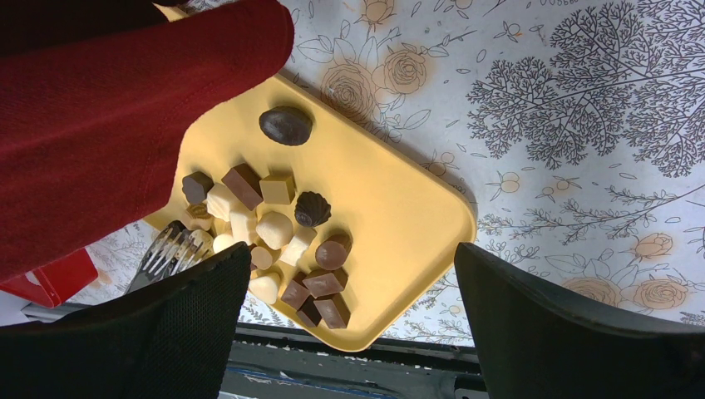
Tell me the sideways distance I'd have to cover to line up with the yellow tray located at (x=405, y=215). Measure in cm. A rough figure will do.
I'd say 4 centimeters right.
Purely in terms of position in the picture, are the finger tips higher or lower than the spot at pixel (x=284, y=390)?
The finger tips are higher in the picture.
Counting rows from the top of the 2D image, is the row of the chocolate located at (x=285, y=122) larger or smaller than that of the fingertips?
The row number is smaller for the chocolate located at (x=285, y=122).
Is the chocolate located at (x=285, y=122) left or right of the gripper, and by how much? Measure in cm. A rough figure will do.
It's 5 centimeters left.
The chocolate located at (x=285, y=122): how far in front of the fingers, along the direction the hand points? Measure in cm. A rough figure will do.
Still 11 centimeters.
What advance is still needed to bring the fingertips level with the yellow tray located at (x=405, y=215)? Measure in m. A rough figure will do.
Still 0.08 meters.
